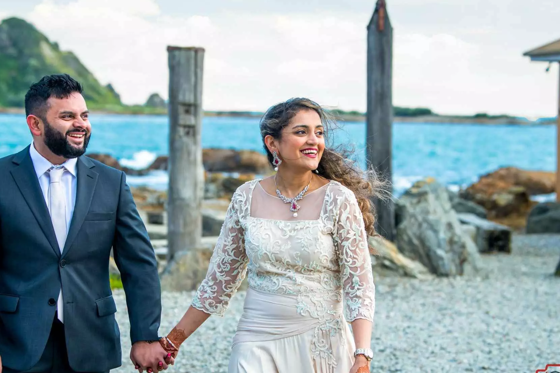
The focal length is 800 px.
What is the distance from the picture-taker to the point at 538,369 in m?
6.05

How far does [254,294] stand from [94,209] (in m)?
0.72

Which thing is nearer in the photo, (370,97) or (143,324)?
(143,324)

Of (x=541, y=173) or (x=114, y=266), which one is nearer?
(x=114, y=266)

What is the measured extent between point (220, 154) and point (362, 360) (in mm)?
42240

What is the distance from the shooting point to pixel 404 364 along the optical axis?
20.2ft

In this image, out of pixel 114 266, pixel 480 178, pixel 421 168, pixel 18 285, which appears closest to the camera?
pixel 18 285

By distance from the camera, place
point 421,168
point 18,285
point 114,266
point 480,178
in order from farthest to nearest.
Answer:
point 421,168
point 480,178
point 114,266
point 18,285

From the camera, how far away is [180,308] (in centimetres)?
773

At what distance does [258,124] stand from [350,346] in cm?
101

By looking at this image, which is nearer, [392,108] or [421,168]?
[392,108]

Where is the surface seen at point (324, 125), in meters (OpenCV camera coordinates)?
(0.19, -0.26, 3.39)

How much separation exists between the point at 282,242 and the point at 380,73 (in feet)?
23.9

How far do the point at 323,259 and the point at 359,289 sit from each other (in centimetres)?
18

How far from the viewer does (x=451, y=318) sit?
7.69 meters

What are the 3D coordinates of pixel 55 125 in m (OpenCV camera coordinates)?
(-0.86, -0.23, 3.05)

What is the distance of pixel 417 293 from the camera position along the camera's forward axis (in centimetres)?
875

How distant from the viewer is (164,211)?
47.7 ft

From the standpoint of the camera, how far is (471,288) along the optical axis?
29.8 ft

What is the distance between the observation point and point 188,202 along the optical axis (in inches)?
352

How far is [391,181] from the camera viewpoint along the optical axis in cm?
920

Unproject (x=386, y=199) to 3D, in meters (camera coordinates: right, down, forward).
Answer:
(0.46, 0.06, 3.47)

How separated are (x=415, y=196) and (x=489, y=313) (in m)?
2.76
